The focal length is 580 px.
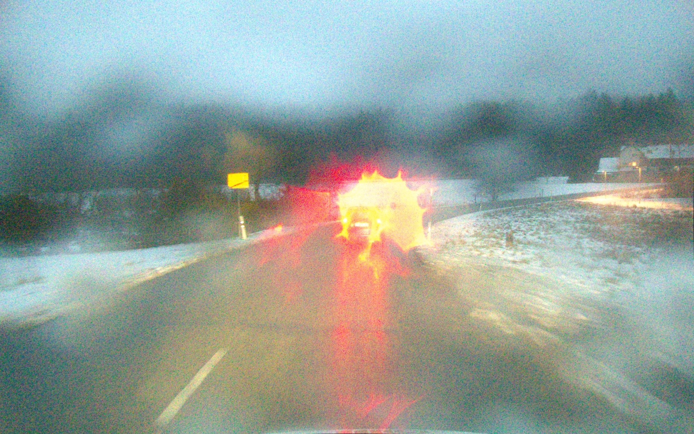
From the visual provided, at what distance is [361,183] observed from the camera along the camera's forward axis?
21766 millimetres

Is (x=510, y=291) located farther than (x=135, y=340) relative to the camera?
Yes

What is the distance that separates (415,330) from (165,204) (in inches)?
1207

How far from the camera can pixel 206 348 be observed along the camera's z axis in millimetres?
6613

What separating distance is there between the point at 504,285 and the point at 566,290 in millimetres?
1313

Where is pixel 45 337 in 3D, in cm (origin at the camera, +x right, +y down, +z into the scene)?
(-391, 150, 742)

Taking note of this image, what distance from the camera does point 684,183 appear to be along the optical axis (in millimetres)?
20154

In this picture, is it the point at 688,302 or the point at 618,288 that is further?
the point at 618,288

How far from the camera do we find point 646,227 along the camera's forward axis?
66.2ft

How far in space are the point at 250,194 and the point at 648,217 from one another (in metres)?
15.7

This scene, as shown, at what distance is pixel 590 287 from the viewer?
1190 cm

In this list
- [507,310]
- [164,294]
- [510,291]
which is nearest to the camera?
[507,310]

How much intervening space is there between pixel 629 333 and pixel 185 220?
3231cm

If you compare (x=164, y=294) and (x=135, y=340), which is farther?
(x=164, y=294)

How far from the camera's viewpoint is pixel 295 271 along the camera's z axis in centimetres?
1381

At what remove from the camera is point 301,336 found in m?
7.32

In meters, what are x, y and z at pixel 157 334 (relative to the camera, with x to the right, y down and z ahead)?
(-2.38, 1.41, 7.13)

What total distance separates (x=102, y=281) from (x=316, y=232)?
1081cm

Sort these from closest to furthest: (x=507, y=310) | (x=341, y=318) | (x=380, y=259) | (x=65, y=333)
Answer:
(x=65, y=333), (x=341, y=318), (x=507, y=310), (x=380, y=259)

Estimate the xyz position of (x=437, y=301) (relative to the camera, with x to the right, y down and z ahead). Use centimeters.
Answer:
(148, 146, 1021)

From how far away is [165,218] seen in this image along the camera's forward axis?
36.0 metres

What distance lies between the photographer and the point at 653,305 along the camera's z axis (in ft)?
32.2

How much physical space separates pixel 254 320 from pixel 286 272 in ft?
18.3
